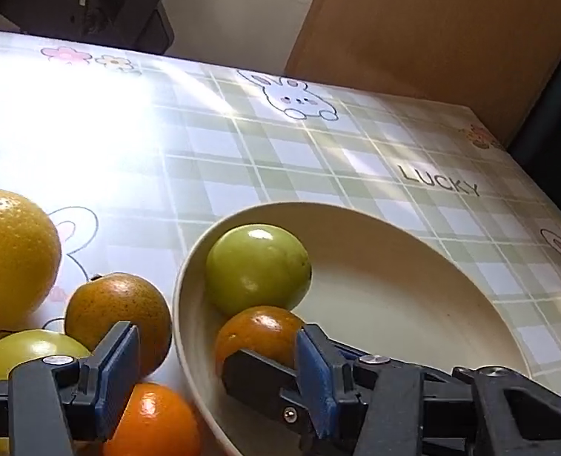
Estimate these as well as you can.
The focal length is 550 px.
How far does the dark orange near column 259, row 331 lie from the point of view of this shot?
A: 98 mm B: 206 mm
B: 206 mm
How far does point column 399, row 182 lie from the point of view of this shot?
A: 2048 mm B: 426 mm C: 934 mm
B: 426 mm
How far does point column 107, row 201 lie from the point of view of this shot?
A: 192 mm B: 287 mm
B: 287 mm
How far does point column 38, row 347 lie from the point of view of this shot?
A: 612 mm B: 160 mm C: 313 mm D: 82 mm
B: 160 mm
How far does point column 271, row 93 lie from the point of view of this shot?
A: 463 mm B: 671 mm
A: 463 mm
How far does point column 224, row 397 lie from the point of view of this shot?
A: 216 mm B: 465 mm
A: 216 mm
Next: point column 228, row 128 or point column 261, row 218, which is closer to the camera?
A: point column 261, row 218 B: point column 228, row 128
A: point column 261, row 218
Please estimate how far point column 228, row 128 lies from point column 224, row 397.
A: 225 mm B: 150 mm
A: 225 mm
